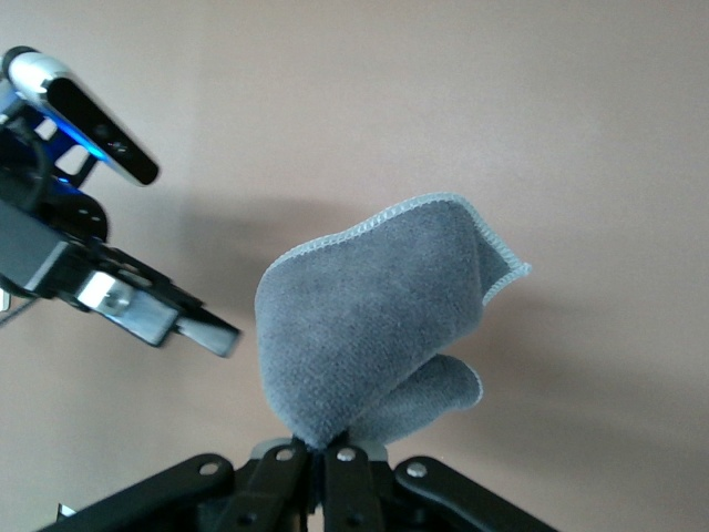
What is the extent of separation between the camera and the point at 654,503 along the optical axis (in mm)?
371

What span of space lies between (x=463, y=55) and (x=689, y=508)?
449 millimetres

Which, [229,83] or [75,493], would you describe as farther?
[75,493]

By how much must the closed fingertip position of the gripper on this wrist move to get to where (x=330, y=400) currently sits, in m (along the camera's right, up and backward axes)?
(0.003, 0.021, 0.039)

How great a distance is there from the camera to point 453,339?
0.154 meters

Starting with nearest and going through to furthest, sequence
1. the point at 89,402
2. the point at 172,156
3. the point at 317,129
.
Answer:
1. the point at 317,129
2. the point at 172,156
3. the point at 89,402

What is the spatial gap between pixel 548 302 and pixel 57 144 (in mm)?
419

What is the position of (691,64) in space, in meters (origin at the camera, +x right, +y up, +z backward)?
(0.272, 0.165, -0.347)

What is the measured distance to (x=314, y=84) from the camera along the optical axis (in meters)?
0.474

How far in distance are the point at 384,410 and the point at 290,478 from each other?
0.064 metres

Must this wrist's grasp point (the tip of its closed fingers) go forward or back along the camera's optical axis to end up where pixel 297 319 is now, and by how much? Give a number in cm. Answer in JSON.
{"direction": "back", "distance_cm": 2.4}

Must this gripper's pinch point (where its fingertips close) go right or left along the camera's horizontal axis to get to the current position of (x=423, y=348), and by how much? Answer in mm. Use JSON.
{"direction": "right", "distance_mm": 33}

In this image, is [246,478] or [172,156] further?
[172,156]

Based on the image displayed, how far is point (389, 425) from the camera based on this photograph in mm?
166

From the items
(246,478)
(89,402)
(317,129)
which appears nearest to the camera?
(246,478)

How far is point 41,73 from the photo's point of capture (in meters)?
0.253

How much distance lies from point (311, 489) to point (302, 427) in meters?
0.023

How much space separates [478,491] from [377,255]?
0.275ft

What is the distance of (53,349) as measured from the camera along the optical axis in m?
0.659

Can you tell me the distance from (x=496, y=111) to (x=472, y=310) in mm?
310

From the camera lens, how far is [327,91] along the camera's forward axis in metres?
0.468

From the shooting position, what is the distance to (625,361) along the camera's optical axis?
14.72 inches

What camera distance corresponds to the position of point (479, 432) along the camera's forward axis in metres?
0.425

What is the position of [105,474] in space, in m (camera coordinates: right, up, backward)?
(-0.371, -0.305, -0.625)

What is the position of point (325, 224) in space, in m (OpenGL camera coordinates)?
(-0.036, 0.048, -0.476)

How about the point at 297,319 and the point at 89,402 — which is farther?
the point at 89,402

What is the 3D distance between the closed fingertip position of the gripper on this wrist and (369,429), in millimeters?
17
